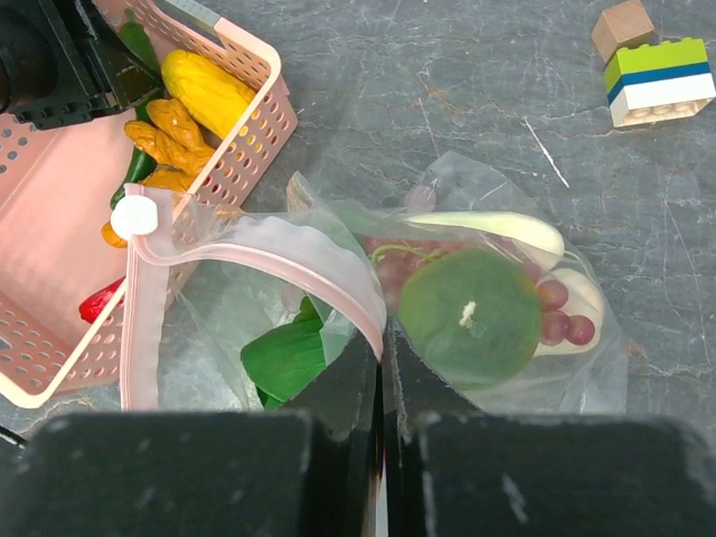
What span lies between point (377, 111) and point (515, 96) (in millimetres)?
115

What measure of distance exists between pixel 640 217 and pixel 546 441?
39.5cm

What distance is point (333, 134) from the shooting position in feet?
1.360

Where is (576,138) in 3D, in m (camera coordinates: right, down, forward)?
(0.178, -0.106, 0.381)

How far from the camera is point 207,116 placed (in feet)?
1.288

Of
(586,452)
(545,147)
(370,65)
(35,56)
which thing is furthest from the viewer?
(370,65)

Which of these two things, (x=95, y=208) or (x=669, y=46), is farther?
(x=95, y=208)

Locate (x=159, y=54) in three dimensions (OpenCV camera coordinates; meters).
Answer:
(-0.176, -0.190, 0.439)

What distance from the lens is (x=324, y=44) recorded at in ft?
1.409

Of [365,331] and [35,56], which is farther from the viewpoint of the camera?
[35,56]

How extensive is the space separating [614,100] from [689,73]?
0.052 m

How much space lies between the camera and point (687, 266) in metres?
0.352

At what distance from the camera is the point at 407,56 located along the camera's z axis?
415 mm

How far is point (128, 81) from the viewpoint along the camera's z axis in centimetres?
37.8

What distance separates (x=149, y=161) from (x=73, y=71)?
4.07 inches

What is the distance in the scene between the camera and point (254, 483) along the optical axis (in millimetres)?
31

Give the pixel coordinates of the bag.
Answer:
(194,314)

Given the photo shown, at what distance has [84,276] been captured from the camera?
42.6cm
